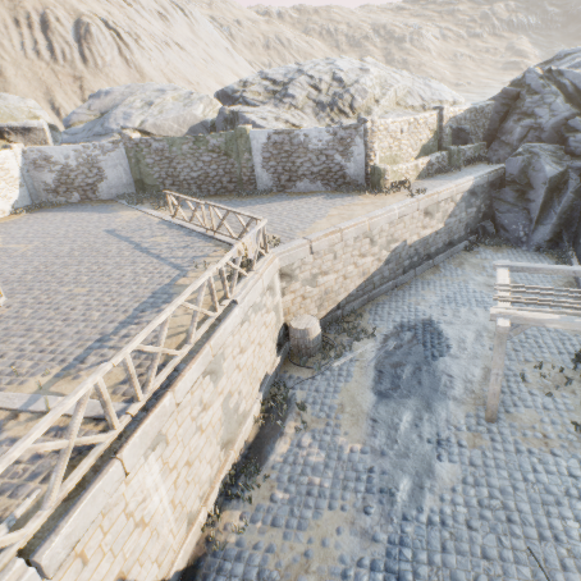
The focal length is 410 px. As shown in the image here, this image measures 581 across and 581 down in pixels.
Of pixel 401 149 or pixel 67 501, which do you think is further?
pixel 401 149

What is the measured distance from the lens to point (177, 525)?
7.85m

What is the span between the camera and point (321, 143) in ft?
62.1

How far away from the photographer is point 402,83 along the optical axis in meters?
29.1

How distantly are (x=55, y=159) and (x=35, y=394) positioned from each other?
18742 mm

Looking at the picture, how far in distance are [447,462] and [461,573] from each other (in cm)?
234

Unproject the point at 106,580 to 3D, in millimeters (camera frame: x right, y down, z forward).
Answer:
(-2545, 4055, 6167)

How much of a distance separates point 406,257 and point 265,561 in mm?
12466

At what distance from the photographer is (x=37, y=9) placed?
4566 centimetres

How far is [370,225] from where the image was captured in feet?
48.9

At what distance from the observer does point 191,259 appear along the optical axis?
521 inches

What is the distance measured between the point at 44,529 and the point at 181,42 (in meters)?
68.3

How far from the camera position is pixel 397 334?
13.9m

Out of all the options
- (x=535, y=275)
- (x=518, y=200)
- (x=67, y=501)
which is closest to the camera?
(x=67, y=501)

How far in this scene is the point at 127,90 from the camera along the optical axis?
27539 millimetres

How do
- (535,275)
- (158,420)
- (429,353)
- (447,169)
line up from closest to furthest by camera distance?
(158,420), (429,353), (535,275), (447,169)

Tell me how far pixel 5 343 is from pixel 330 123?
20.3m

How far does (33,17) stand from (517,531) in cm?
5916

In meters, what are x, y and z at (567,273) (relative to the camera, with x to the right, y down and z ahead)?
(7.24, -0.47, 10.09)

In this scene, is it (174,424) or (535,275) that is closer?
(174,424)

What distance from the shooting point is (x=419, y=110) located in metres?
27.1

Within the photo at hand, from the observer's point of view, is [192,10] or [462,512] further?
[192,10]

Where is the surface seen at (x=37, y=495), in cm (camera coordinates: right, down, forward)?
(-328, 267, 578)
